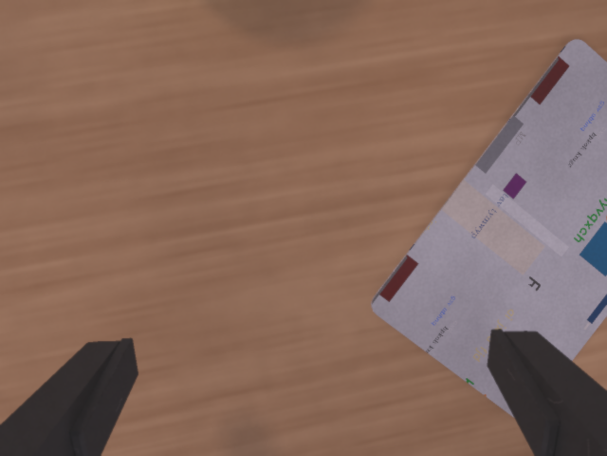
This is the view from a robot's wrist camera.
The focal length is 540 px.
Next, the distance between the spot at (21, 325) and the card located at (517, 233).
About 12.4 cm, straight-line.

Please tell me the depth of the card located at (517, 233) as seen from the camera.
It's 13.9 cm away.

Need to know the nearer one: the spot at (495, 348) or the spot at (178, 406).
The nearer one is the spot at (495, 348).

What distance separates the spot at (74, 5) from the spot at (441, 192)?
9.7 cm

